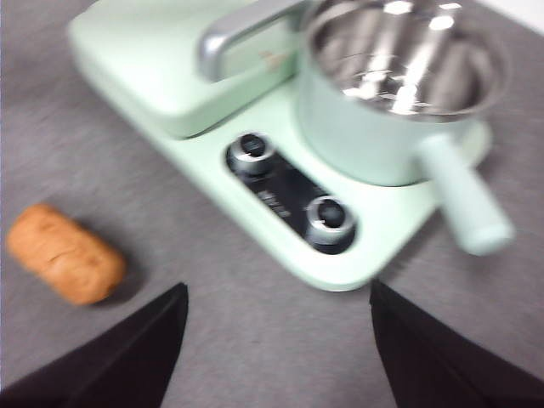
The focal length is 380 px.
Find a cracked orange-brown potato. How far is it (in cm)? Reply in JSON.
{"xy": [83, 269], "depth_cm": 27.9}
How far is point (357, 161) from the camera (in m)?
0.312
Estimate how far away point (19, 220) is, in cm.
29.4
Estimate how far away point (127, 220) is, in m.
0.350
